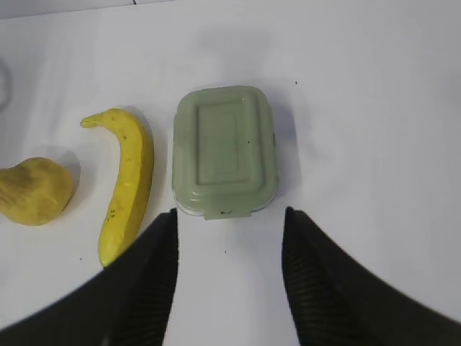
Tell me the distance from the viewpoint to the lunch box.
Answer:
About 0.359 m from the camera.
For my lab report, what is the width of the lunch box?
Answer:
I'd say 0.106 m.
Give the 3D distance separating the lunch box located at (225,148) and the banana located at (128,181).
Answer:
Close to 0.111 m.
